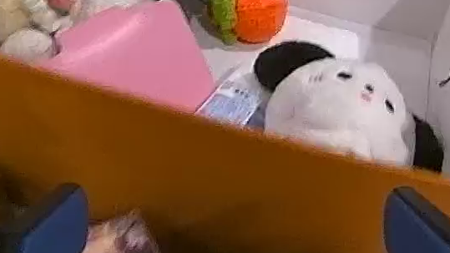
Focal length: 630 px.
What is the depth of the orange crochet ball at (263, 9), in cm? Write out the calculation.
True size ≈ 3.3 cm
Endpoints: (235, 12), (286, 7)
Apparent size = √((286 - 235)² + (12 - 7)²) = 51 px
Distance from the camera = focal length · true size / apparent size = 630 · 3.3 / 51 = 40.8 cm
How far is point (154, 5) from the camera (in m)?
0.343
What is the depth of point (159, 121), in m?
0.222
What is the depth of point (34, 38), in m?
0.328
